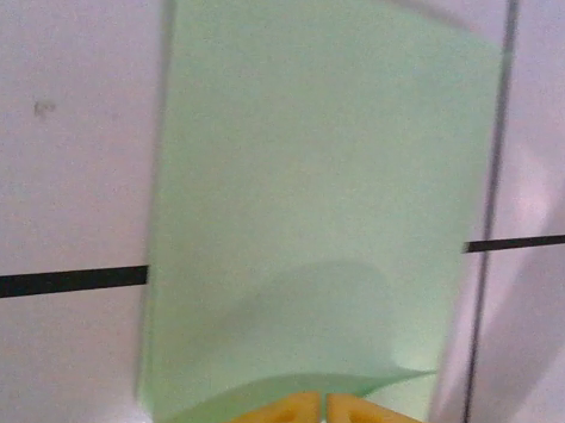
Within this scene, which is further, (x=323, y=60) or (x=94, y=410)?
(x=323, y=60)

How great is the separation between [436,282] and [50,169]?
0.388 ft

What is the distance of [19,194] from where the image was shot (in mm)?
85

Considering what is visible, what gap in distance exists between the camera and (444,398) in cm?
16.3

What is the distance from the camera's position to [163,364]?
103 millimetres

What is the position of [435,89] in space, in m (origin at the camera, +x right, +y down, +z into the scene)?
(0.047, -0.037, 0.143)

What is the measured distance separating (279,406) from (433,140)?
0.10 m

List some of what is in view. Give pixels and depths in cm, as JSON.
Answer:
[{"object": "paper", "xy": [317, 193], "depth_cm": 12.2}]

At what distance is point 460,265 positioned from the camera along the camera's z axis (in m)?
0.16

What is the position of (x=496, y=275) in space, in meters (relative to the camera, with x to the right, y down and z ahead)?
(0.082, 0.025, 0.173)

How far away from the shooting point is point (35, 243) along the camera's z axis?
0.09 meters

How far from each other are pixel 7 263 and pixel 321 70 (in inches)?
3.14

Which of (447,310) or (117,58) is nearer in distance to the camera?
(117,58)

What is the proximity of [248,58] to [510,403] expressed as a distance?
17.9 centimetres

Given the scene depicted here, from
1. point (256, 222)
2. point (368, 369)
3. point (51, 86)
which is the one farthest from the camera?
point (368, 369)

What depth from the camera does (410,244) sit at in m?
0.14

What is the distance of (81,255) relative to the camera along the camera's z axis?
9.2 cm

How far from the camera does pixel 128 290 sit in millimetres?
97
